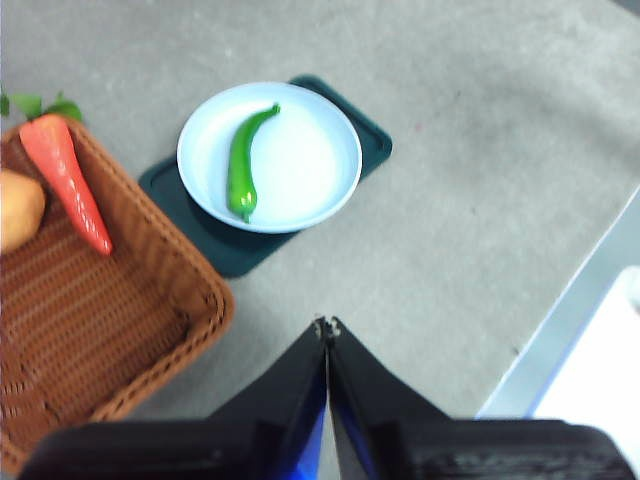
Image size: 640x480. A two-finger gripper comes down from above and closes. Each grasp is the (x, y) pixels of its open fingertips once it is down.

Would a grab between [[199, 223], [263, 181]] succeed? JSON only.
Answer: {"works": true}

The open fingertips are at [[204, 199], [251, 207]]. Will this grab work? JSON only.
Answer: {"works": false, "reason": "too_narrow"}

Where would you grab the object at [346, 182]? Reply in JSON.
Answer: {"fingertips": [[220, 156], [260, 157]]}

